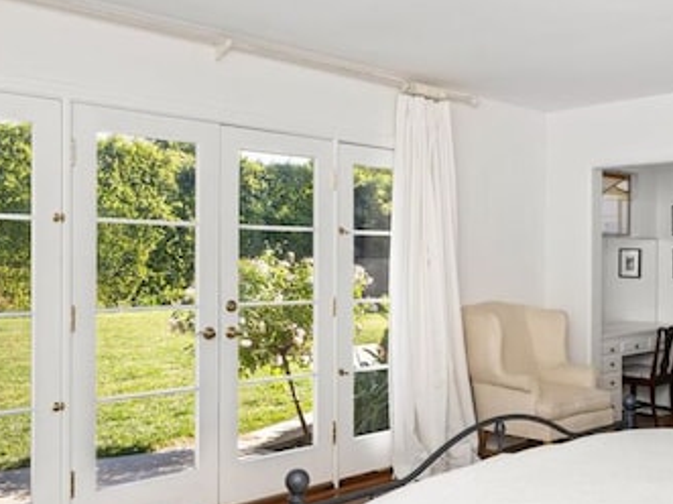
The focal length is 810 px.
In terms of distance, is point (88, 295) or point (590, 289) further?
point (590, 289)

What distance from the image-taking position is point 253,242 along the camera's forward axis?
14.3 ft

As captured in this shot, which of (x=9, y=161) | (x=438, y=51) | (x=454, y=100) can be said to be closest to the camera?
(x=9, y=161)

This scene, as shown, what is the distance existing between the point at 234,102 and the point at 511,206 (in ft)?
7.40

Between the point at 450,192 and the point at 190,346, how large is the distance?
6.22 feet

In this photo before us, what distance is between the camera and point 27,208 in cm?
369

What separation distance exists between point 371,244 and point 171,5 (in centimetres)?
181

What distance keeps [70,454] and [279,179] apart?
1689mm

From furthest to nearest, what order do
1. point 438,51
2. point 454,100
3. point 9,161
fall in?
point 454,100, point 438,51, point 9,161

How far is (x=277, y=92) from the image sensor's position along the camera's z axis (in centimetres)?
444

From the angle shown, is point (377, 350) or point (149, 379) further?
point (377, 350)

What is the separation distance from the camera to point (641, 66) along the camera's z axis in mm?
4385

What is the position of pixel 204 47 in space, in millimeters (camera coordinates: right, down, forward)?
(-632, -1000, 4189)

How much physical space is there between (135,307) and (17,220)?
643 millimetres

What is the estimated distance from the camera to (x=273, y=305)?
445 centimetres

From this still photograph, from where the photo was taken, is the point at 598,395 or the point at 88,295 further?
the point at 598,395

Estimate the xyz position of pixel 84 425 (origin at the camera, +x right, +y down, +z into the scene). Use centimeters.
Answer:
(-111, 78, 383)

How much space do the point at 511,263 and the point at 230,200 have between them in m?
2.26

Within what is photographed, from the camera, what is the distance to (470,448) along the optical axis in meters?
5.03

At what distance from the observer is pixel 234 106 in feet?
14.0

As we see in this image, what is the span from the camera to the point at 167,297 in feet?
13.4

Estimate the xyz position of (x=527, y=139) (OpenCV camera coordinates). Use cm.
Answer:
(138, -82, 578)

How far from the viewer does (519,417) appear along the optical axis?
2.79m
